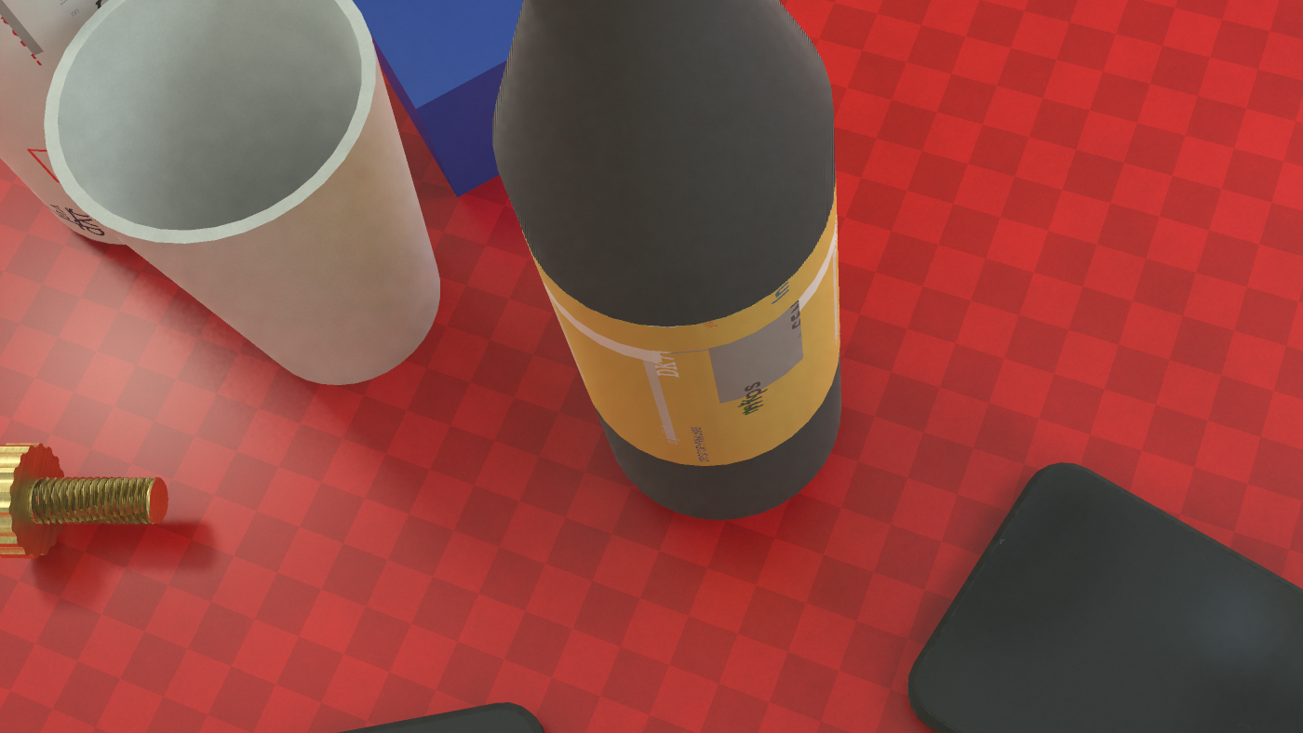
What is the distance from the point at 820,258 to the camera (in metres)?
0.300

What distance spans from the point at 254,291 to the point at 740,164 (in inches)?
5.53

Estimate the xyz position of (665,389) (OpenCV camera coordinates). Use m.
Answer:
(0.003, 0.005, 0.319)

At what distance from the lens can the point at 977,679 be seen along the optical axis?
36.5 cm

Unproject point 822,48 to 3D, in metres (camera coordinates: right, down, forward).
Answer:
(0.047, -0.088, 0.445)

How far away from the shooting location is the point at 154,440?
42.2 centimetres

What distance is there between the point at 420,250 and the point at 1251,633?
214 millimetres

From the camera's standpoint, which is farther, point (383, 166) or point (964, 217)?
point (964, 217)

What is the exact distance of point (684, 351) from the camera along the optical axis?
300 mm

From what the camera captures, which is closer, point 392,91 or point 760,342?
point 760,342

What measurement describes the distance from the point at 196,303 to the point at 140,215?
0.072m

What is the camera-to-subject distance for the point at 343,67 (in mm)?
372

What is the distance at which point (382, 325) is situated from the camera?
1.303 ft

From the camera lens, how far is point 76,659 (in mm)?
401

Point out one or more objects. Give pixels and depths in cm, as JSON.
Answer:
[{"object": "bolt", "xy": [64, 500], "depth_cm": 39.7}]

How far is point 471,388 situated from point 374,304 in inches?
1.69

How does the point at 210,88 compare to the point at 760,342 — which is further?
the point at 210,88

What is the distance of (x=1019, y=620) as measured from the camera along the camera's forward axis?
369 millimetres
